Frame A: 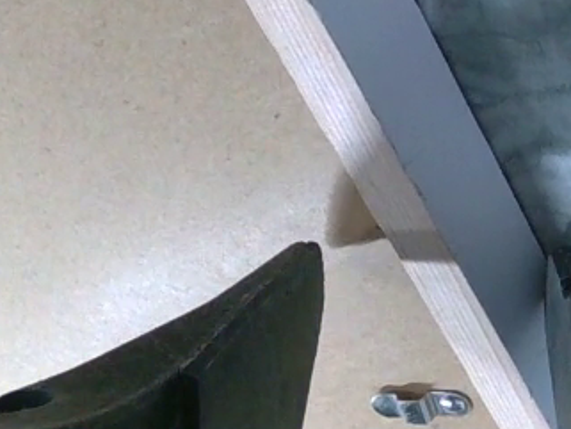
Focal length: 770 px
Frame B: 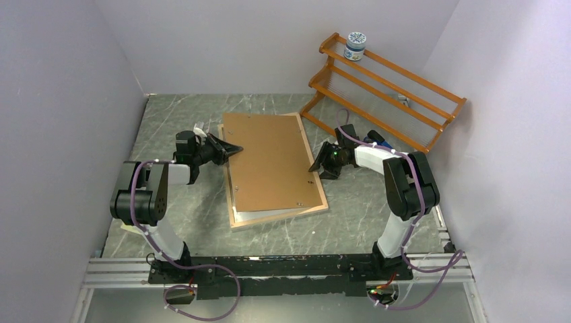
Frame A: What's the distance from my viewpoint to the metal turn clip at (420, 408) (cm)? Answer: 19.4
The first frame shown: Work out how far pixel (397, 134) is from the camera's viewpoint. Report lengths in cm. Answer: 12.8
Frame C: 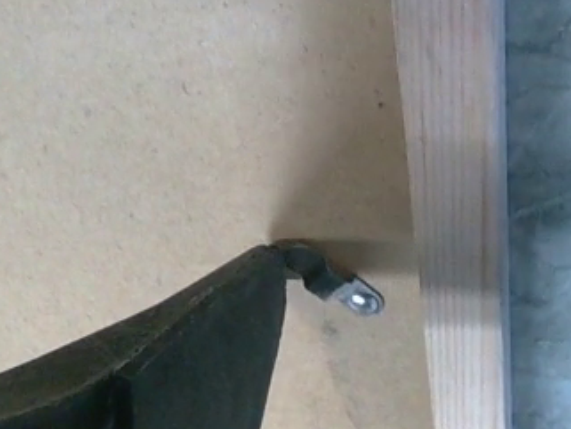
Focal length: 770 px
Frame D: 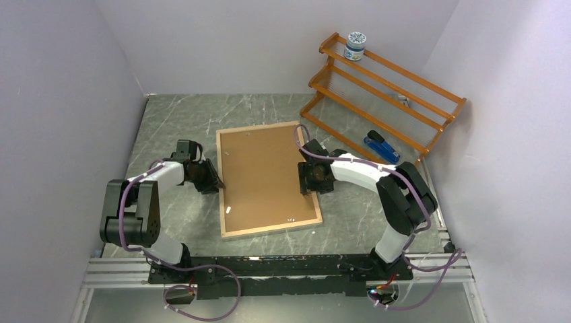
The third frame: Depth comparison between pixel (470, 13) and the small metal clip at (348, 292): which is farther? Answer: small metal clip at (348, 292)
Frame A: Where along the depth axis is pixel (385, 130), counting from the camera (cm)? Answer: 12.7
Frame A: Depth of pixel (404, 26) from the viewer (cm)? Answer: 12.9
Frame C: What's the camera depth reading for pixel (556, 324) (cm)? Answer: 16.1
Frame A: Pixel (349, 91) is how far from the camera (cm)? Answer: 12.7
